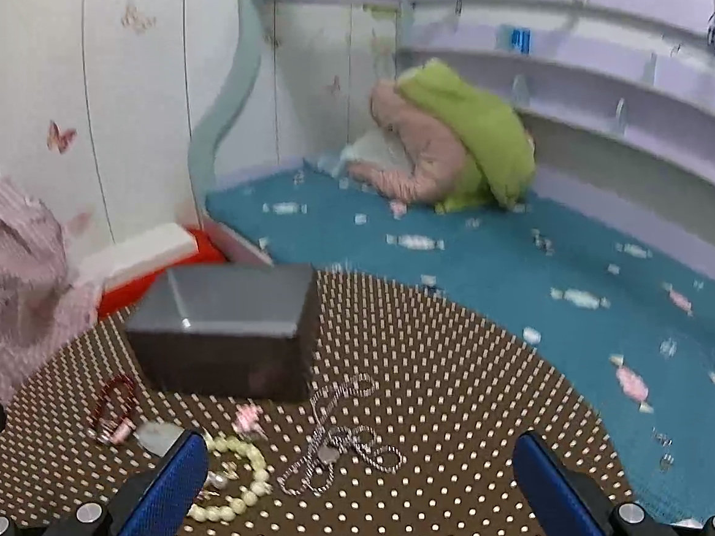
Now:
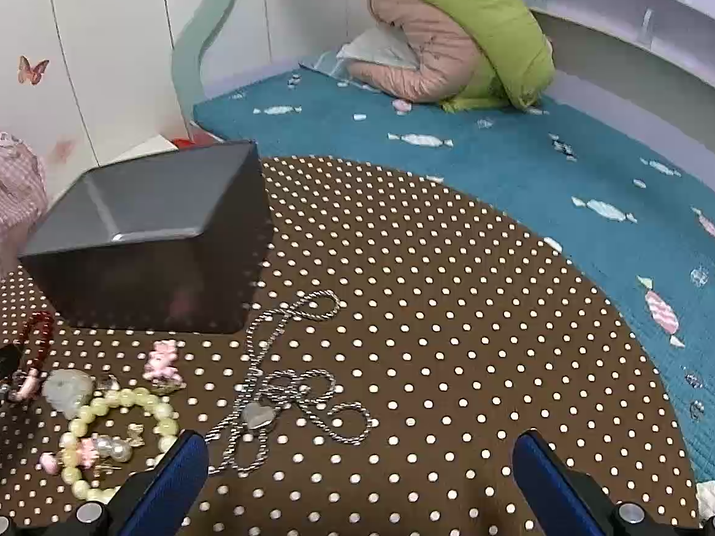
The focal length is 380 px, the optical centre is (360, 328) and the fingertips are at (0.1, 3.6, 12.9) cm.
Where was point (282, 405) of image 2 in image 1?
[342, 449]
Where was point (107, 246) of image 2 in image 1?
[212, 334]
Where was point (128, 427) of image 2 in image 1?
[221, 464]
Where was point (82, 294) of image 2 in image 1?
[174, 366]
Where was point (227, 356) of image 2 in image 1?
[297, 418]
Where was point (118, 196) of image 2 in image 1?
[197, 292]
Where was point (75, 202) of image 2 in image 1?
[159, 291]
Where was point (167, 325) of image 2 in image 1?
[246, 394]
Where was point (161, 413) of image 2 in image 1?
[252, 454]
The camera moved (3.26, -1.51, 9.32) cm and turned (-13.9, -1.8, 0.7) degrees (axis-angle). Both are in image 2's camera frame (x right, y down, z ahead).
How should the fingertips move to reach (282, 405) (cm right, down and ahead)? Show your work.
Same point in image 1: (342, 449)
Lens distortion: small
Without the rotation = (342, 449) rotated by (13.9, 1.8, -0.7) degrees = (355, 353)
Disparity in x = 355 - 282 = 73 px
Pixels from centre = 355 - 360 = -5 px
Depth = (focal length * move right - pixels from centre * move ahead) / disparity = (380 * 3.26 - (-5) * 9.32) / 73 = (1238.8 - (-46.6)) / 73 = 1285.4 / 73 = 17.6 cm
Right of the camera = (x - centre x) * depth / focal length = (282 - 360) * 17.6 / 380 = -3.6 cm
Down from the camera = (y - centre y) * depth / focal length = (405 - 328) * 17.6 / 380 = 3.6 cm
Offset = (right, down, depth) - fingertips = (-3.6, 3.6, 17.6) - (0.1, 3.6, 12.9) = (-3.7, 0.0, 4.7) cm
Is that point where the fingertips would close? no
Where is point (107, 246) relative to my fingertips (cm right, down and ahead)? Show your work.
Same point in image 1: (212, 334)
Lens distortion: too large to triangulate
Depth ~ 14.8 cm
Right of the camera ~ -12.0 cm
Down from the camera ~ -3.9 cm
Offset = (right, down, depth) - fingertips = (-12.0, -3.9, 14.8) - (0.1, 3.6, 12.9) = (-12.1, -7.5, 1.9) cm
Is that point where the fingertips would close? no
